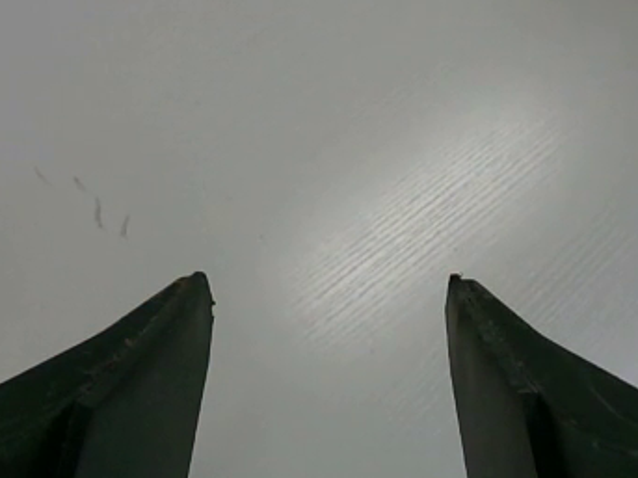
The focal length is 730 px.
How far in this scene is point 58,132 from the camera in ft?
1.423

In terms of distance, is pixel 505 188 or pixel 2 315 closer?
pixel 2 315

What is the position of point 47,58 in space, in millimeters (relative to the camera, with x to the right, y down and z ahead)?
(-163, -109, 441)

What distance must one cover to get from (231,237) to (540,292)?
19.2 cm

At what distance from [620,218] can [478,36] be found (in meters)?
0.151

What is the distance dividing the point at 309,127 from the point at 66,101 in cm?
14.6

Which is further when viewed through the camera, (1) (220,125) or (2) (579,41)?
(2) (579,41)

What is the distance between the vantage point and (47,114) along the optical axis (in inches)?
17.12

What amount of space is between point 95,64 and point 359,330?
225mm

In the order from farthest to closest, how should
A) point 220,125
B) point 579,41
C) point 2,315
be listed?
1. point 579,41
2. point 220,125
3. point 2,315

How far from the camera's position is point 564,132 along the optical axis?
467mm

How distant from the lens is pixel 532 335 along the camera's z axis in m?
0.107

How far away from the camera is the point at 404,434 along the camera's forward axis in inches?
16.65

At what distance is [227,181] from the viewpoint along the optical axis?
43.9cm

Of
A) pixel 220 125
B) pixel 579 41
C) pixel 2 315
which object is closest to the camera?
pixel 2 315

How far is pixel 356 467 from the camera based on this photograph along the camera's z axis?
0.417 m

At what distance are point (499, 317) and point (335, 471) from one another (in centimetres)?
32.2

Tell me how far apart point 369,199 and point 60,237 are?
0.181m

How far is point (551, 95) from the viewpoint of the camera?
0.471 meters

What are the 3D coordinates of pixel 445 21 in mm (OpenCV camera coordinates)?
(84, -144, 473)

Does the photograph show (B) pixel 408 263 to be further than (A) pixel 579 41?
No

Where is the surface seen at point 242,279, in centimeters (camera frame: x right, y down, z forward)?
(-4.4, 2.3, 42.9)

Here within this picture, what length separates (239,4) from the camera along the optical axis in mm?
460
